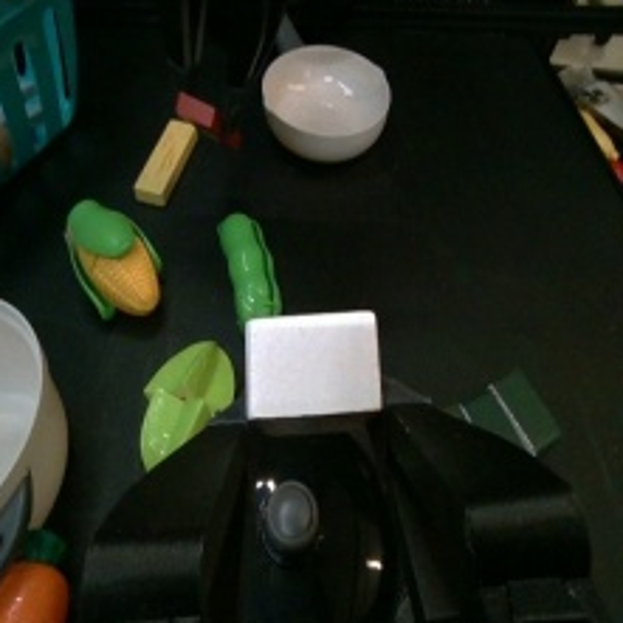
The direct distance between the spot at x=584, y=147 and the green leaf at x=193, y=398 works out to 40.6 cm.
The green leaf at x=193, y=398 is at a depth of 23.0 cm.
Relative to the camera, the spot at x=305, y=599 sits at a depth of 21.4 cm.
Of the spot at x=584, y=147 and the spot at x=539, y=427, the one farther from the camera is the spot at x=584, y=147.
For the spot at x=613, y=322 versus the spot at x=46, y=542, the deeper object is the spot at x=613, y=322.
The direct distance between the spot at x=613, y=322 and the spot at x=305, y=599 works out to 27.0 cm.
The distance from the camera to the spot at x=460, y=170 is 40.0 cm.
